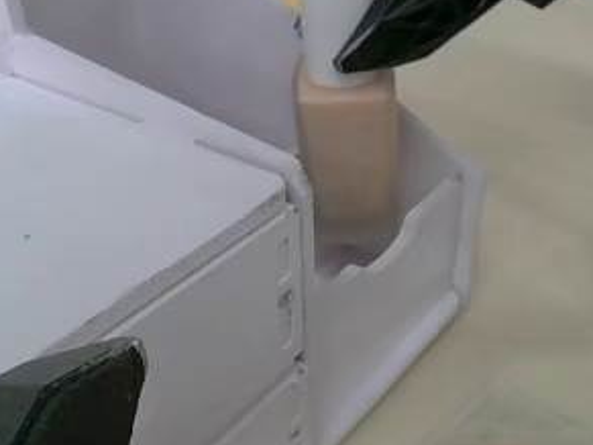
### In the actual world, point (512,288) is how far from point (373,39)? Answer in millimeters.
155 mm

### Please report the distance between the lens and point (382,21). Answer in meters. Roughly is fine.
0.26 m

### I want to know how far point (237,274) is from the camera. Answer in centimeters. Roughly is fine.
19 cm

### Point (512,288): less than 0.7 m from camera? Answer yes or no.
yes

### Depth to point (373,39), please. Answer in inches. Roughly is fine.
10 in

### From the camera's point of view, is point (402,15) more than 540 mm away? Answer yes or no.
no

